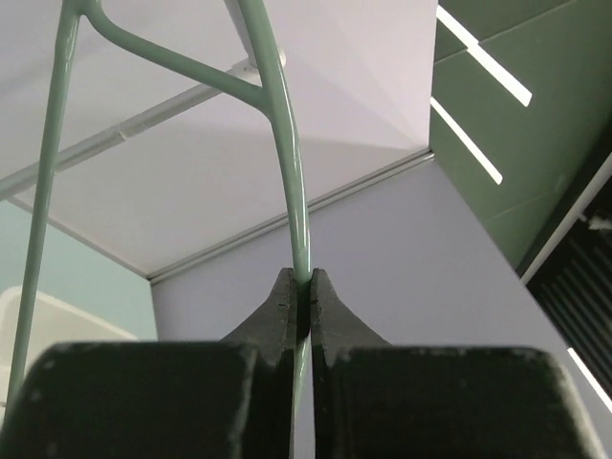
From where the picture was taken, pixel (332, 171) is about 42 in away.
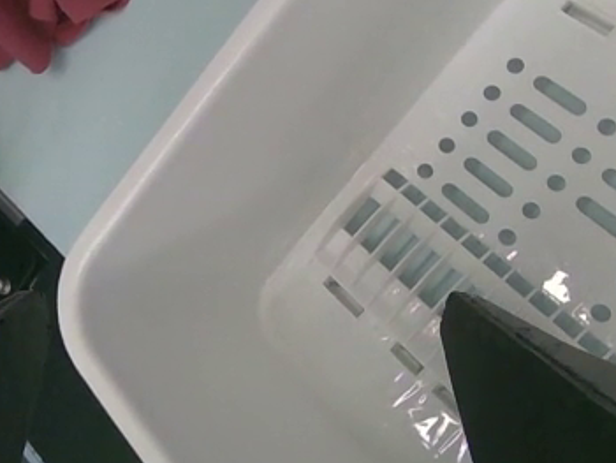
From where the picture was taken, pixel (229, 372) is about 14 in away.
